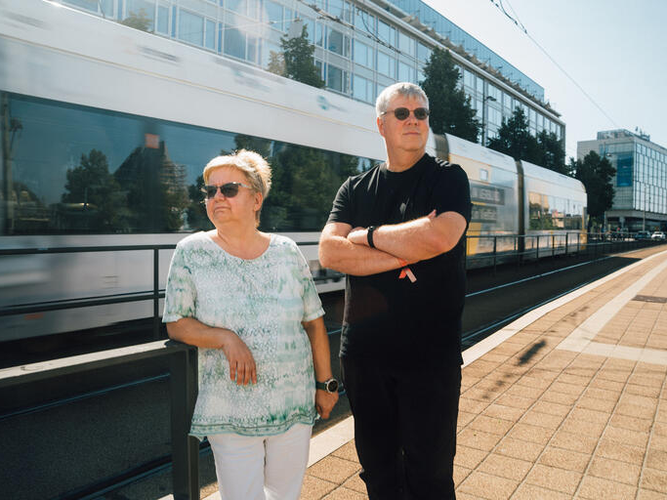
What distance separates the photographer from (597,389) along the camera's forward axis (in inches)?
169

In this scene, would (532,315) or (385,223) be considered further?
(532,315)

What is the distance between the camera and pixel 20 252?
456cm

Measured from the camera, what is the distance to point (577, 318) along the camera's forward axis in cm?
736

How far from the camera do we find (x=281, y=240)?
200 centimetres

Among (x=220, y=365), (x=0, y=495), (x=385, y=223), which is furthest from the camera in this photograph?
(x=0, y=495)

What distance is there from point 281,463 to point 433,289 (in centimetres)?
80

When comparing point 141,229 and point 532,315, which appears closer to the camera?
point 141,229

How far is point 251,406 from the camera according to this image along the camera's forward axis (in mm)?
1792

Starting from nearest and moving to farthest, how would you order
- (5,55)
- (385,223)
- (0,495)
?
1. (385,223)
2. (0,495)
3. (5,55)

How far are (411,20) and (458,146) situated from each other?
29.9m

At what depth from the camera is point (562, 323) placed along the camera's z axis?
22.8ft

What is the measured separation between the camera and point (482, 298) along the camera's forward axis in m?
10.1

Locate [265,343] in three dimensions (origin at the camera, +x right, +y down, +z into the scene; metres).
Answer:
(-0.23, 0.31, 1.82)

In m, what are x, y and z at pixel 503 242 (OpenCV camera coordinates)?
(4.49, -0.19, 14.44)

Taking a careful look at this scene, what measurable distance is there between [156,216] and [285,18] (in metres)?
28.3

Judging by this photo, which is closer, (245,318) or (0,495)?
(245,318)

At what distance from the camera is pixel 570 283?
1262 centimetres

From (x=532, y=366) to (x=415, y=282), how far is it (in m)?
3.45

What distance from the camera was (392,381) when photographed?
2.02 m

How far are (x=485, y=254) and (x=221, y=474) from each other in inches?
486

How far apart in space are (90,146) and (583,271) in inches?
566

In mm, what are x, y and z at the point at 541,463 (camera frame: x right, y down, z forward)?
(1145, 1174, 3004)
